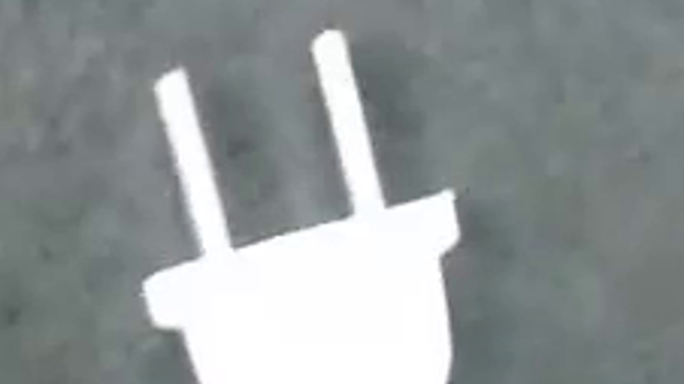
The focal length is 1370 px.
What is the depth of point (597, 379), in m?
0.12
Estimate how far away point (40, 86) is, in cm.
11.5
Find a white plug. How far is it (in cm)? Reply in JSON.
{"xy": [313, 328], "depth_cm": 10.9}
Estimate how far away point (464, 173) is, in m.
0.11
